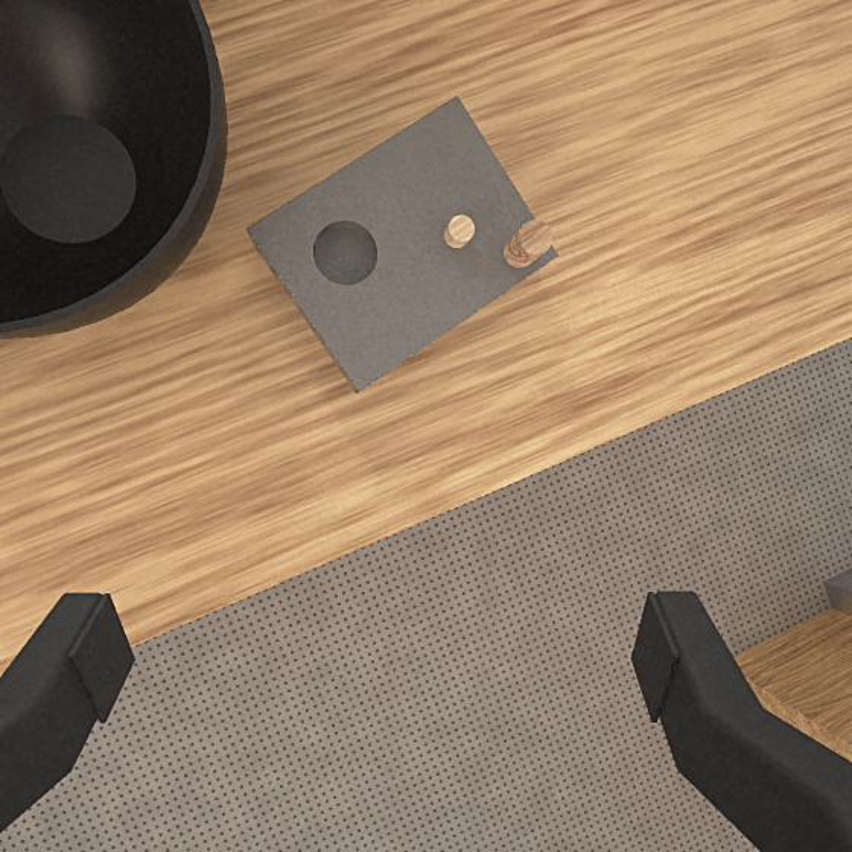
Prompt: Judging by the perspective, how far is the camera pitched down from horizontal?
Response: 81 degrees

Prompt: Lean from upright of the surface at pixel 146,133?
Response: 55 degrees

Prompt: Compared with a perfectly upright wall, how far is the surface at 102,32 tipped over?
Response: 43 degrees

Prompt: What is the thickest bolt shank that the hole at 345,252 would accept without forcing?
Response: 0.042 meters

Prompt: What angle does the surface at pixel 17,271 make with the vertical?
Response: 48 degrees

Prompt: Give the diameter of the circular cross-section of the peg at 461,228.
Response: 0.017 meters

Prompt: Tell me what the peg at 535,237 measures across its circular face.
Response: 0.022 meters

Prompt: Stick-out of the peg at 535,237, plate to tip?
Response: 0.035 meters

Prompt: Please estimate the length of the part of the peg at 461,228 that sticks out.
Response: 0.016 meters

